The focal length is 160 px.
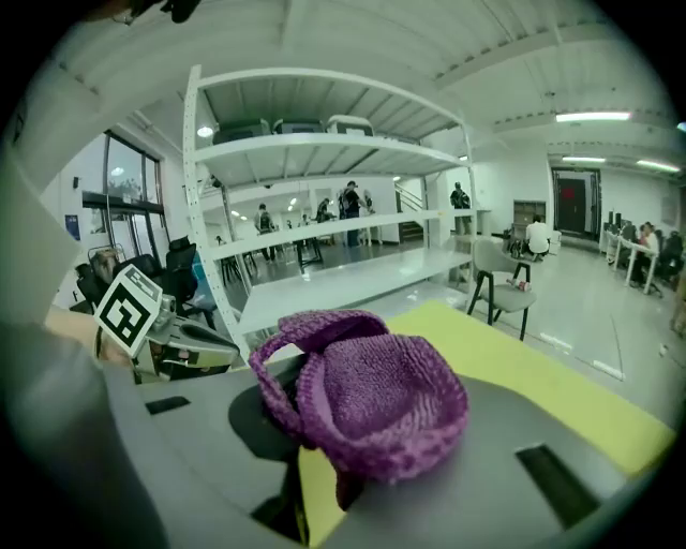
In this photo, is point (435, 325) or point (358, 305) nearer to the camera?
point (435, 325)

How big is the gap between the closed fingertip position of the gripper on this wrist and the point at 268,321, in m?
0.74

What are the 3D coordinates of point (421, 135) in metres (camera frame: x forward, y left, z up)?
(1.285, -0.796, 1.439)

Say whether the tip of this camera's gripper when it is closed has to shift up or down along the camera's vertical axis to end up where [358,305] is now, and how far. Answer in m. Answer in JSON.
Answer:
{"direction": "down", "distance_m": 0.273}

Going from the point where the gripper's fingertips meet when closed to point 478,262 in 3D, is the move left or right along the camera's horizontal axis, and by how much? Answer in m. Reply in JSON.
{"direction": "right", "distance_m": 1.023}

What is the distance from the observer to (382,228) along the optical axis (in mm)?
4130

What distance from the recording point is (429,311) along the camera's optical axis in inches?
17.27

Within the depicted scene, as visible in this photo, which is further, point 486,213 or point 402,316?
point 486,213

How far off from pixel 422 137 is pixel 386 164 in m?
0.81

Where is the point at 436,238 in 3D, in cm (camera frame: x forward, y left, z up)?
(170.6, -105.9, 41.1)

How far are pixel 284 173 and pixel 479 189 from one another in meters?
5.04

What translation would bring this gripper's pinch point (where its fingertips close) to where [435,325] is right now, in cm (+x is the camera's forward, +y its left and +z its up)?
(27.1, -24.1, -8.0)

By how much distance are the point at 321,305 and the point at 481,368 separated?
71.3 centimetres

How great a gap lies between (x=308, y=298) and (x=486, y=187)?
5.24 m

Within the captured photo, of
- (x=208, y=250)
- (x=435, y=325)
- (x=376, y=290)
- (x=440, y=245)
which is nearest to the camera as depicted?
(x=435, y=325)

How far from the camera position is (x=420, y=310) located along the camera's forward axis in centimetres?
45.1

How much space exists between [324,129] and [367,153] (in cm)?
30.2

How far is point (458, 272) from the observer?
7.047ft

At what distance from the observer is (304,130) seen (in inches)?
27.11

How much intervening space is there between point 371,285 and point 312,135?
84.1 centimetres

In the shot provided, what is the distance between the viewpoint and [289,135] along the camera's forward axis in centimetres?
55.5

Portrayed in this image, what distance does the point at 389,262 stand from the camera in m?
1.39

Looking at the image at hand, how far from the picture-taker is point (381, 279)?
1.05 m

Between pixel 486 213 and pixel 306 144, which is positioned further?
pixel 486 213

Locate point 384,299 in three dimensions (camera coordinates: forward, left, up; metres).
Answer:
(1.698, -0.420, -0.275)

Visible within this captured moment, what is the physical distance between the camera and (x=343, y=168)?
1.16 metres

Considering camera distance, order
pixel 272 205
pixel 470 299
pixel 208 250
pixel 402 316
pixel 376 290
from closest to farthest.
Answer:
pixel 402 316
pixel 208 250
pixel 376 290
pixel 470 299
pixel 272 205
